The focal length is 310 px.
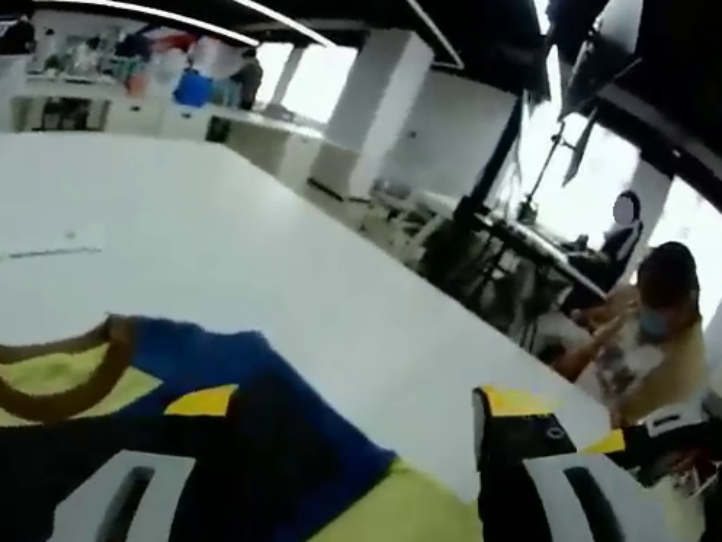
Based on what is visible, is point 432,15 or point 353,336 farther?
point 432,15

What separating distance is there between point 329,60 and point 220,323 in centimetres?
542.0

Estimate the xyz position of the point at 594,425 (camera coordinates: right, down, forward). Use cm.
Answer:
(32.4, 21.7, 29.6)

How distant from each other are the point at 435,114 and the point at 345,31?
2.08 metres

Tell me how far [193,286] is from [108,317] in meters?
0.10

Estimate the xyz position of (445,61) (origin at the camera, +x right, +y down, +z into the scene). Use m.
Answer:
(1.332, -3.253, 3.888)

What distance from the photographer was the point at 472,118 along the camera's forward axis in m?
3.84

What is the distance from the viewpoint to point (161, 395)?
6.10 inches

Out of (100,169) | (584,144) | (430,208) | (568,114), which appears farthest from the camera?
(430,208)

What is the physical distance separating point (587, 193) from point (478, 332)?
4024 millimetres

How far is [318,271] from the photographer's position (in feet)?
1.31

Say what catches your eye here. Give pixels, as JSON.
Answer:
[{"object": "brown-ribbed collar", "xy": [47, 375]}]

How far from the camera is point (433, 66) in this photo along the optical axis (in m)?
3.96

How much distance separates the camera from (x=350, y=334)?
0.31 metres

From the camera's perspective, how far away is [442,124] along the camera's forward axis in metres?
4.04

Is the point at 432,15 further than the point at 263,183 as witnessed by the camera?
Yes

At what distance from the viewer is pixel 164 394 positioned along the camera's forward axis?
0.517 ft

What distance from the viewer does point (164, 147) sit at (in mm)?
626
